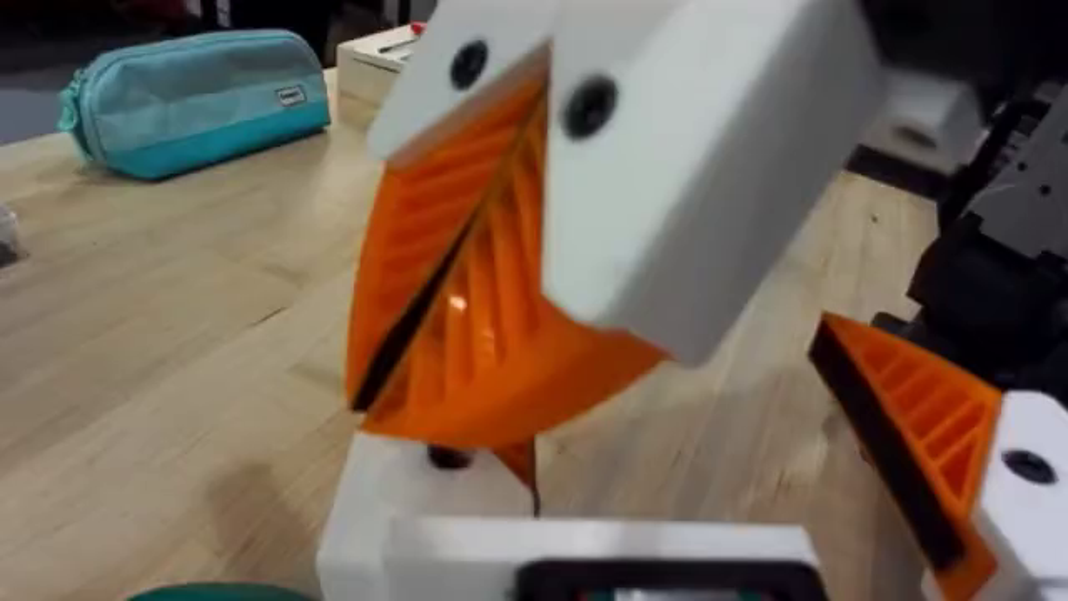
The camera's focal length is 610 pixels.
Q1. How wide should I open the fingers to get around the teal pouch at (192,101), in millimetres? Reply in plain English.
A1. From the image, the width of the teal pouch at (192,101) is estimated at 103 mm.

